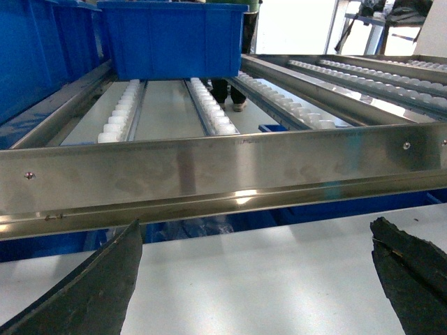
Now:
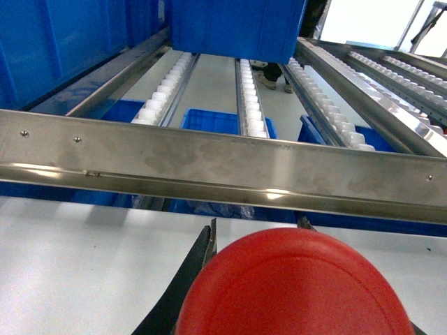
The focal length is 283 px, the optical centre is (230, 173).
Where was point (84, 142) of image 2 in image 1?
[39, 177]
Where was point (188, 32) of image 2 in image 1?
[132, 59]
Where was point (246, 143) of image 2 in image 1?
[225, 143]
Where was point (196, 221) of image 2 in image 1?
[183, 245]
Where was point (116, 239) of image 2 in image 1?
hidden
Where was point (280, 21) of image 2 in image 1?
[221, 36]
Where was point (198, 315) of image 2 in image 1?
on the gripper
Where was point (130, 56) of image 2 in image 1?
[75, 87]
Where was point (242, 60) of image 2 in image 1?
[192, 78]
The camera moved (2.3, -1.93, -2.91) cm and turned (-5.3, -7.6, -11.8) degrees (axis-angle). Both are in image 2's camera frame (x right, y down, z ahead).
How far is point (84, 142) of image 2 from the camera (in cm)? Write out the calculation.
Match in image 1: (39, 177)
Lens distortion: small
Corrected for the turn = (39, 177) rotated by (5.3, 7.6, 11.8) degrees = (93, 119)
Parallax in y = 119 - 142 = -23 px
Pixels from centre = 119 - 173 = -54 px
Depth = (focal length * move down - pixels from centre * move ahead) / parallax = (283 * (-1.93) - (-54) * (-2.91)) / (-23) = (-546.19 - 157.14) / (-23) = -703.33 / (-23) = 30.6 cm
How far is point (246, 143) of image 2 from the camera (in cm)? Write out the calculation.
Match in image 1: (225, 143)
Lens distortion: small
Corrected for the turn = (225, 143) rotated by (5.3, 7.6, 11.8) degrees = (272, 119)
Parallax in x = 272 - 246 = 26 px
Pixels from centre = 272 - 230 = 42 px
Depth = (focal length * move right - pixels from centre * move ahead) / parallax = (283 * 2.3 - 42 * (-2.91)) / 26 = (650.9 - (-122.22)) / 26 = 773.12 / 26 = 29.7 cm
